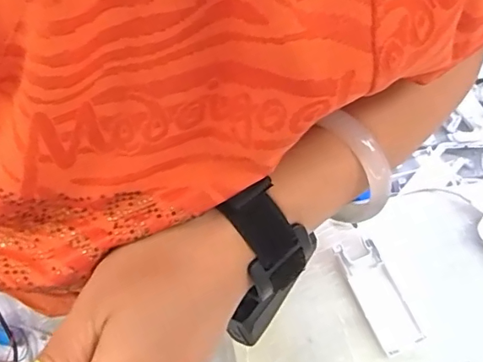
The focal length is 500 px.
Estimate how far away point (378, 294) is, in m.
0.44
